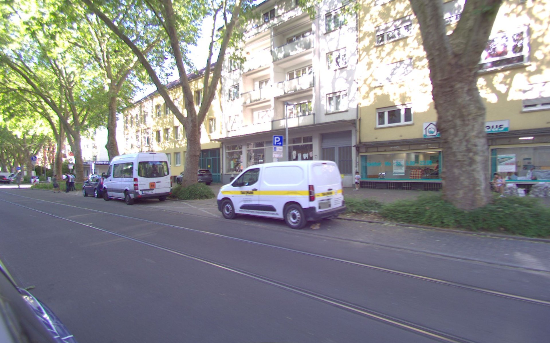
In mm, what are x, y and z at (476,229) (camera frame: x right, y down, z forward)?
(4671, 1299, 6496)

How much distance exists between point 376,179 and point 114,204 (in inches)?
703

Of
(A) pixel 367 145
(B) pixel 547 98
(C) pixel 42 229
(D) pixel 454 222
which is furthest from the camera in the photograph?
(A) pixel 367 145

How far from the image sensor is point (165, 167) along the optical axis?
14917 millimetres

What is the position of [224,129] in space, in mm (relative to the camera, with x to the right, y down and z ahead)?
(-5055, -4284, 30965)

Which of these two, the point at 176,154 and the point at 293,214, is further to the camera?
the point at 176,154

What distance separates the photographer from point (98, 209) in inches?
498

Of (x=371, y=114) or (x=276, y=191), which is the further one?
(x=371, y=114)

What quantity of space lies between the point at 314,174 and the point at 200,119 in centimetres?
1092

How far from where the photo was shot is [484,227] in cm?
643

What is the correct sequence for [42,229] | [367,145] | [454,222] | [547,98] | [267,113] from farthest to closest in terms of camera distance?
[267,113] → [367,145] → [547,98] → [42,229] → [454,222]

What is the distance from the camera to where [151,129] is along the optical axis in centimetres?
4284

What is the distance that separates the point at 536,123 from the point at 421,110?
5346 millimetres

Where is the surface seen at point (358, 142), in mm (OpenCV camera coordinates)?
(6129, -1926, 19994)

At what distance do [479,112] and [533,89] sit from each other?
11414mm

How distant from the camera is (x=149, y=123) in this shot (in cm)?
4346

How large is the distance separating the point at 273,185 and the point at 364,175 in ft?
44.9

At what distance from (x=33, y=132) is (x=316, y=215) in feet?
184

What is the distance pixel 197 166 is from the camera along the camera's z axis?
16412 millimetres

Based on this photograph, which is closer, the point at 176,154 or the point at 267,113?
the point at 267,113

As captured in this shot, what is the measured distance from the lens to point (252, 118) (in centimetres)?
2905

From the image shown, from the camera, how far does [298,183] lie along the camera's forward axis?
743cm

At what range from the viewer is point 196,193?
50.8ft
